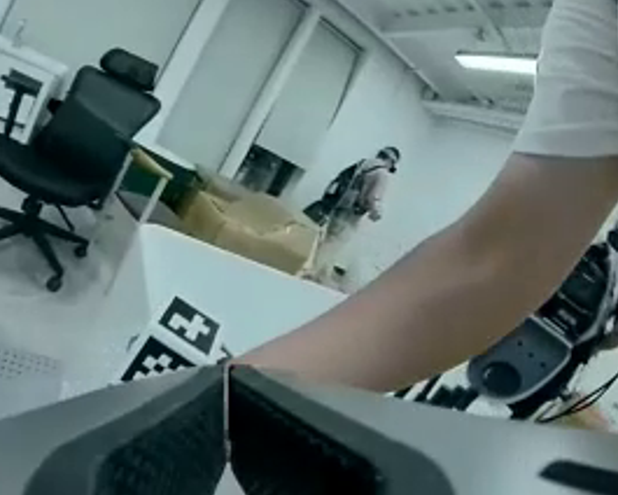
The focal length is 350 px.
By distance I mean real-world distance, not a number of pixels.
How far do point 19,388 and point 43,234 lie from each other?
78.6 centimetres

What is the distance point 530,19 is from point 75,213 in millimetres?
3467

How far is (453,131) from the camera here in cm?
430.6

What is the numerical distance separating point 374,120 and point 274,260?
8.310 ft

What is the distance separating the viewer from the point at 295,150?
3822 mm

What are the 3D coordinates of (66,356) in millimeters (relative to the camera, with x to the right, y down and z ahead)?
(-828, 412, 1034)

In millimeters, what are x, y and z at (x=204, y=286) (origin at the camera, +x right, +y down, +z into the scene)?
(-272, 106, 897)

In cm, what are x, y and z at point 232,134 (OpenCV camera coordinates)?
(-77.7, -118.0, 345.7)

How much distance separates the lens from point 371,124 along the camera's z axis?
4.097m

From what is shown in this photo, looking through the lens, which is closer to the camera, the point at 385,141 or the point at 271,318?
the point at 271,318

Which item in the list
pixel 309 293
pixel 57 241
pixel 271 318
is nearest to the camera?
pixel 271 318

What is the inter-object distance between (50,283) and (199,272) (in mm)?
822

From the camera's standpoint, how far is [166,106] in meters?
2.915

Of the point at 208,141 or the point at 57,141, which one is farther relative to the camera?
the point at 208,141

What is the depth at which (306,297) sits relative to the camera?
1289 millimetres

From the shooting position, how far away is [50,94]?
2124mm

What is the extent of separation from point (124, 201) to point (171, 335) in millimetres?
1484

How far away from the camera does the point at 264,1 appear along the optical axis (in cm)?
300.1

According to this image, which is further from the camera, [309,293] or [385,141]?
[385,141]

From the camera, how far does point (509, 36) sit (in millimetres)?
2564

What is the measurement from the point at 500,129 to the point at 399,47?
148.4 cm

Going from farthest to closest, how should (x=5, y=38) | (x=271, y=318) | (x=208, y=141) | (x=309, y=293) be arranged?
(x=208, y=141), (x=5, y=38), (x=309, y=293), (x=271, y=318)

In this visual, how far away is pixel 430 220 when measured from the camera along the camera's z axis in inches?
167.41
